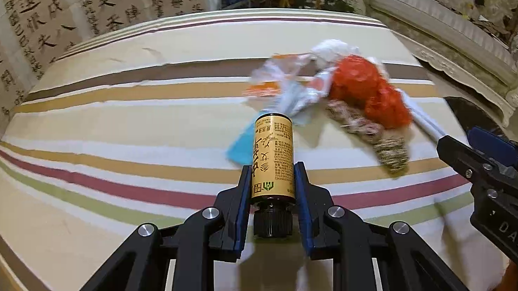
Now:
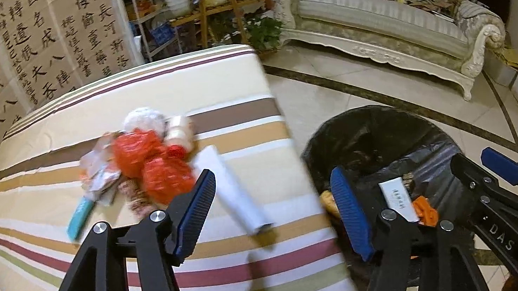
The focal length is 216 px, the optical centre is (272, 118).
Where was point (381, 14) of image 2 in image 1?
[447, 24]
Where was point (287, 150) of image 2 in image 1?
[446, 106]
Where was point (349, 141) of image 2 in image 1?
hidden
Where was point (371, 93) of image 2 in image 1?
hidden
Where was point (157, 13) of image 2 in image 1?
out of view
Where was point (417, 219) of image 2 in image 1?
hidden
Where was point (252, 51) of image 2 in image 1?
[387, 27]
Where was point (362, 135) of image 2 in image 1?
hidden
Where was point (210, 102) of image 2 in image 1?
[377, 57]
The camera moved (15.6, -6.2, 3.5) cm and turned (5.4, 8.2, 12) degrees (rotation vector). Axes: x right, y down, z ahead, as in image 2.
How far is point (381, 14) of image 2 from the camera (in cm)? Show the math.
Match in image 1: (447, 24)
Lens distortion: too large to triangulate
Estimated depth ≈ 113.6 cm
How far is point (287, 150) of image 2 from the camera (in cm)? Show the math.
Match in image 1: (446, 106)
Lens distortion: too large to triangulate
Estimated depth ≈ 18.6 cm
